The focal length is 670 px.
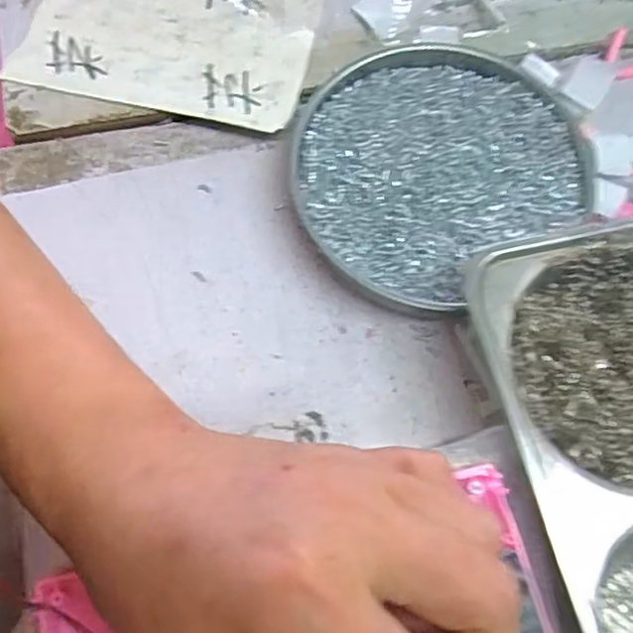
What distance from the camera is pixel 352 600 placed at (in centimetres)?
16.4

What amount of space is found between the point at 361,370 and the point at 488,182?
109 mm

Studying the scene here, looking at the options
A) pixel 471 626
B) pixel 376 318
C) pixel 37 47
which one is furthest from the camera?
pixel 37 47

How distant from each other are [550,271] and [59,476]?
19.9 centimetres

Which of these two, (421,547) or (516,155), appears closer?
(421,547)

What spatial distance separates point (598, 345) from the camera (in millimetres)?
262

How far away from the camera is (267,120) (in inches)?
12.94

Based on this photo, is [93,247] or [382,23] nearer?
[93,247]

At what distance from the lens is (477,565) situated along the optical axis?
0.583ft

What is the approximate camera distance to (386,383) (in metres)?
0.300

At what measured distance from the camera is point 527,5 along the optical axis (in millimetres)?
363

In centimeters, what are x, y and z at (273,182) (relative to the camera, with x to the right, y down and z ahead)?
(-2.1, -6.6, 33.3)

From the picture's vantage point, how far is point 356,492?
184 mm

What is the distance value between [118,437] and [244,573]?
0.213 feet

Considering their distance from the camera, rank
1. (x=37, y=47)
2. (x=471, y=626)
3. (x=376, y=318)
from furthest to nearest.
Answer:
(x=37, y=47) → (x=376, y=318) → (x=471, y=626)

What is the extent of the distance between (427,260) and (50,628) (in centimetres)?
20.6

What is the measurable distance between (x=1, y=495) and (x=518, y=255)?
0.982 ft

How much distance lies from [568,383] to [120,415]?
165mm

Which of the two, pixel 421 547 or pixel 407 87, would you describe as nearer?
pixel 421 547

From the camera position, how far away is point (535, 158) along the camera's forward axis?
320 mm

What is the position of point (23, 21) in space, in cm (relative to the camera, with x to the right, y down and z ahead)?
(-15.3, -15.4, 35.2)

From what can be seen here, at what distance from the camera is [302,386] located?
297 millimetres

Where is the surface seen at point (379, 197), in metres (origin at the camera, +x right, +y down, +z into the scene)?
(0.030, -0.056, 0.319)
